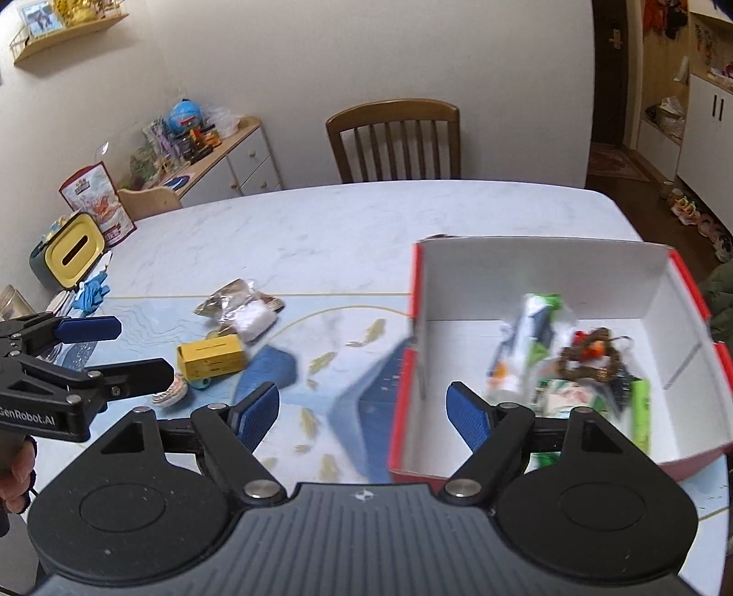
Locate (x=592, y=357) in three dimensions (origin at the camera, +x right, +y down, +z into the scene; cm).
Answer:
(22.3, 5.1, 27.9)

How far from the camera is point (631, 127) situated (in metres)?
1.92

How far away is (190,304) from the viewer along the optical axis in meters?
0.49

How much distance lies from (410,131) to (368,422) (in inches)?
41.64

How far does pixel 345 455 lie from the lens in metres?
0.29

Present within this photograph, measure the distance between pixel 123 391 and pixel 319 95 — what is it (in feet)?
4.09

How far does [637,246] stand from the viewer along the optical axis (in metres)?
0.25

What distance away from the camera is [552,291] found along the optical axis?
12.51 inches

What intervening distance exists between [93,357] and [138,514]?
59.3cm

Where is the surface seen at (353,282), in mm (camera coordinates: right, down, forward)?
(-13, -31, 450)

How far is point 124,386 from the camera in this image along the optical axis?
136 mm

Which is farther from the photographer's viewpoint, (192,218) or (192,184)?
(192,184)

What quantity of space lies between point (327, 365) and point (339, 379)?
2.4cm

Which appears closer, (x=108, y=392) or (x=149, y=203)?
(x=108, y=392)

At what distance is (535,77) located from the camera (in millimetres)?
885

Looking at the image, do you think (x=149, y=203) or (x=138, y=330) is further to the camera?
(x=149, y=203)

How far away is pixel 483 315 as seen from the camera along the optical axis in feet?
1.17

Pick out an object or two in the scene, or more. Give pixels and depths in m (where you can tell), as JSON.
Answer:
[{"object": "wooden chair", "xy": [394, 138], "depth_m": 1.101}, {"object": "blue pouch", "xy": [270, 370], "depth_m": 0.374}, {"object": "clear bag", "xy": [238, 306]}, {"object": "red box", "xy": [678, 275]}, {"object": "yellow box", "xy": [211, 360], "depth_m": 0.350}, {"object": "yellow-lidded bin", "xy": [69, 251]}]
